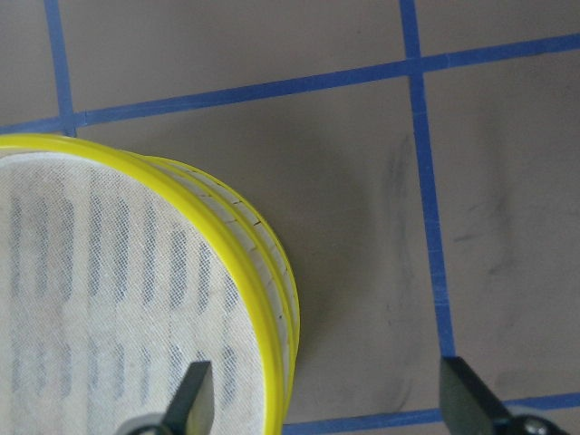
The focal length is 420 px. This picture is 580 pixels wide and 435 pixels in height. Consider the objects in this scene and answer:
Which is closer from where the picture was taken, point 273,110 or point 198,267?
point 198,267

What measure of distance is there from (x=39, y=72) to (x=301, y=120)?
0.188 meters

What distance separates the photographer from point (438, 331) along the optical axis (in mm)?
285

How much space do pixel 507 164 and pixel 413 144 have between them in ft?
0.208

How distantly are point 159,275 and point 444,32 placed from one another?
0.235 meters

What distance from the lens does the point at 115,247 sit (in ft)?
0.674

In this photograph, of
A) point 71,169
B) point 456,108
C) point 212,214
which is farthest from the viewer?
point 456,108

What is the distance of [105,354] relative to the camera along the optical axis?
208mm

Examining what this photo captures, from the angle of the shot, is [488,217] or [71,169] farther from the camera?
[488,217]

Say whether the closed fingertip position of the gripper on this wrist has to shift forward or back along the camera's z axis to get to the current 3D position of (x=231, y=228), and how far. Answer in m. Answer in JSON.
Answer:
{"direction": "forward", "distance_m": 0.022}

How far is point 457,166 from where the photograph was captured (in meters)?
0.280

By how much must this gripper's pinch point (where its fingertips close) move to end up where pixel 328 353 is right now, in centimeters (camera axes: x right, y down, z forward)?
(1.2, 3.6, 13.1)

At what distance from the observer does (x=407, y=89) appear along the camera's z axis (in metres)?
0.280

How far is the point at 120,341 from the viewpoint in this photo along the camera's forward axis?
8.18 inches

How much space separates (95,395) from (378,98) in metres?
0.241

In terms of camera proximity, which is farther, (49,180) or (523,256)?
(523,256)

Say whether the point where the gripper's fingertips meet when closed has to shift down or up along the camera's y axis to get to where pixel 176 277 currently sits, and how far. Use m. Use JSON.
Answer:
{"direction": "up", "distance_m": 0.029}

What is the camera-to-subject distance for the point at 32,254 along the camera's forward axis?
0.683 ft

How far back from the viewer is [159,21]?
0.944ft

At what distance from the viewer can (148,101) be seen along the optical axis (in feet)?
0.954

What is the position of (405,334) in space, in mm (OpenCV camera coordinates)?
(75, 82, 287)

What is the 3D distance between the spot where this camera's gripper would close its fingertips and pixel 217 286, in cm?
7.0

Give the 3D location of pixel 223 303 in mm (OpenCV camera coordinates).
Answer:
(-35, 43, 204)

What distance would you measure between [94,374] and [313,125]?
0.196 m

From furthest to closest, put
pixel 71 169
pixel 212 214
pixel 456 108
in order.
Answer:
pixel 456 108 → pixel 71 169 → pixel 212 214

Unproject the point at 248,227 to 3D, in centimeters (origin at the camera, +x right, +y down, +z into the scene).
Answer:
(-2.5, 0.6, 22.1)

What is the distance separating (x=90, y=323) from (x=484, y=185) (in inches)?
9.87
